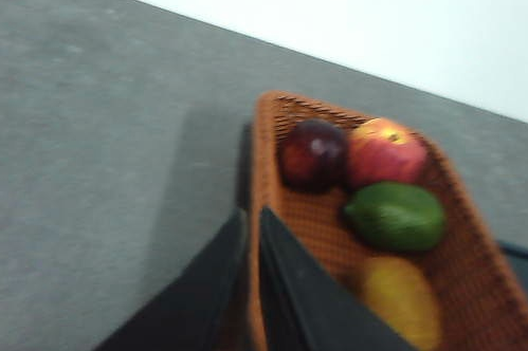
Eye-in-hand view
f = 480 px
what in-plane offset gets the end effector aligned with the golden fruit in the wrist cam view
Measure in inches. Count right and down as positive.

3.5, 5.7

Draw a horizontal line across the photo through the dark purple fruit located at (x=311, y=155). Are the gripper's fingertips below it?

yes

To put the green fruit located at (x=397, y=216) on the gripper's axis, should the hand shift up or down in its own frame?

down

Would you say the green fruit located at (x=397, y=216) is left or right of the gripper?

right

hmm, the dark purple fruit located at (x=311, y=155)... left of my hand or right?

right

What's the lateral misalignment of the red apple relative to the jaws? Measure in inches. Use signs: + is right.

4.5

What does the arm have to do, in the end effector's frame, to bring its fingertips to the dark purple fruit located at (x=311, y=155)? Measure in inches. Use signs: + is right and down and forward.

1.9, 4.3, 10.3

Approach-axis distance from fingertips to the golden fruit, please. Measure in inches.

5.1

